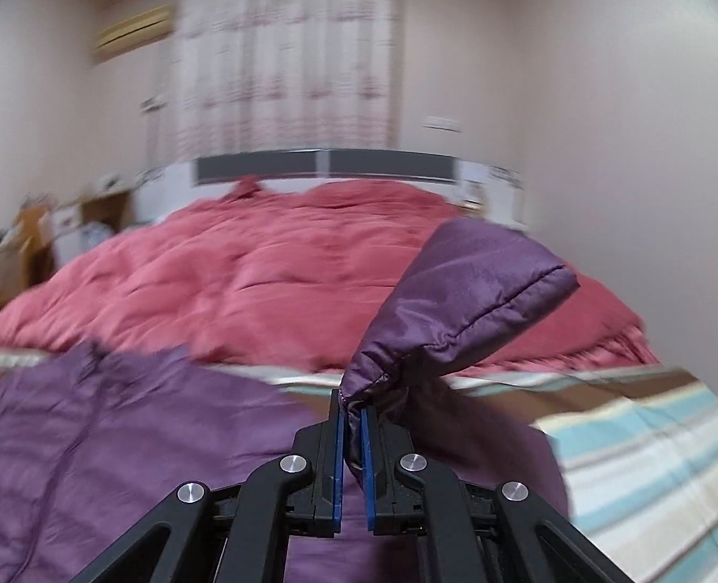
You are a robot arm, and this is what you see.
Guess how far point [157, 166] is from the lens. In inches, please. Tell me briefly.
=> Relative to the camera, point [157, 166] sits at a depth of 83.0in.
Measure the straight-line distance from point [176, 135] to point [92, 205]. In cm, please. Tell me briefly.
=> Measured in 3D, the distance from point [176, 135] to point [92, 205] is 82.2cm.
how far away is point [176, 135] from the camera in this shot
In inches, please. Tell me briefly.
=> The distance from the camera to point [176, 135] is 79.7in.
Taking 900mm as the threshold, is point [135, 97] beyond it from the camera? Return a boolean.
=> true
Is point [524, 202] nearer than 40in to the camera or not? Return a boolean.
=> false
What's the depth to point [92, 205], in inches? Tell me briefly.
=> From the viewpoint of this photo, point [92, 205] is 70.7in away.
